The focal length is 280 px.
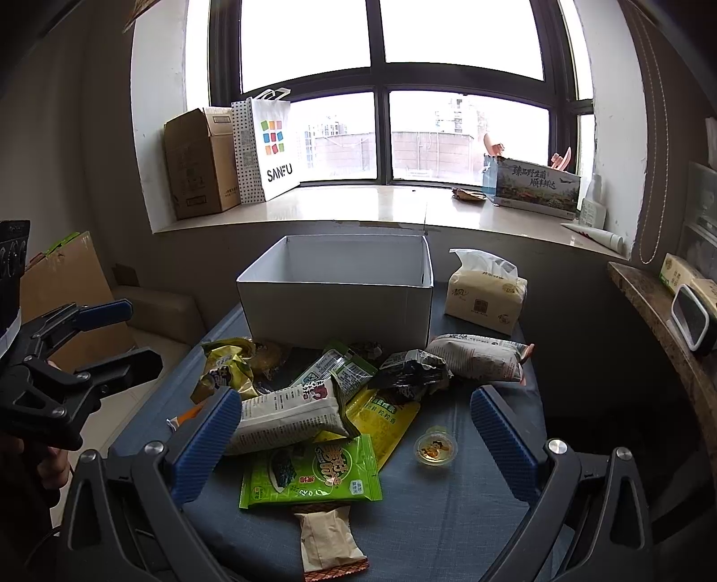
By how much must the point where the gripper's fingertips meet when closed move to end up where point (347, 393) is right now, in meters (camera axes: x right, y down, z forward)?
(-0.008, 0.066, 0.200)

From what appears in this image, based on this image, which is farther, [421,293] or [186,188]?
[186,188]

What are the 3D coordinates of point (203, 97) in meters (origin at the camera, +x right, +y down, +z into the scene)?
(-0.693, -0.982, 0.847)

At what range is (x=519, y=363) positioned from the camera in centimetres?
30.4

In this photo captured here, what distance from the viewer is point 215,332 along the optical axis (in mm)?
488

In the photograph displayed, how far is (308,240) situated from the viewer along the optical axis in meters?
0.554

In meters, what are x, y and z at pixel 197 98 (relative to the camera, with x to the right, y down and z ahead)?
(-0.692, -0.943, 0.804)

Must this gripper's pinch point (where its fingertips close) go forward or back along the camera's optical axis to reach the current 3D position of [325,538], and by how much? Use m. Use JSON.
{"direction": "forward", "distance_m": 0.056}

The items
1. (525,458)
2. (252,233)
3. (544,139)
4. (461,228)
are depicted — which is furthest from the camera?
(544,139)

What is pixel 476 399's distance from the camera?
0.104 m

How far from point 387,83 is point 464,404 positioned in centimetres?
110.0

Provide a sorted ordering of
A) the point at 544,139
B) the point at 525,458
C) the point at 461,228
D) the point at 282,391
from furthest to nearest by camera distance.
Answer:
the point at 544,139 → the point at 461,228 → the point at 282,391 → the point at 525,458

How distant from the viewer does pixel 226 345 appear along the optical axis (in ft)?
1.186

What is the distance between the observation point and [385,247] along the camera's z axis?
1.759 feet

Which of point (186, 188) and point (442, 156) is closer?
point (186, 188)

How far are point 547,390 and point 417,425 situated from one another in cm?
66.1

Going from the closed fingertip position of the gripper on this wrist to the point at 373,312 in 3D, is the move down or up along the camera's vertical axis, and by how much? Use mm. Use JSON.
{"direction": "up", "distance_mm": 33}

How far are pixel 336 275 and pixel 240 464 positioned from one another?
41.5 centimetres

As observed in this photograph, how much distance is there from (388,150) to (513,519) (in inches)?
45.43

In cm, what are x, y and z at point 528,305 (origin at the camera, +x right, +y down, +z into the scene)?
(41.7, -1.0, 56.5)

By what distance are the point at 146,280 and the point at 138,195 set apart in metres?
0.384

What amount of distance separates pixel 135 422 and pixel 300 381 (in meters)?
0.287

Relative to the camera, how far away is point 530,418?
290 mm

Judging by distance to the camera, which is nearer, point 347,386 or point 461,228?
point 347,386

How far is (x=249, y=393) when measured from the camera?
0.317 metres

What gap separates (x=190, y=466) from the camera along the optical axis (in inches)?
2.56

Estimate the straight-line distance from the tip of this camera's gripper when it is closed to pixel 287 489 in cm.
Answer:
19.2
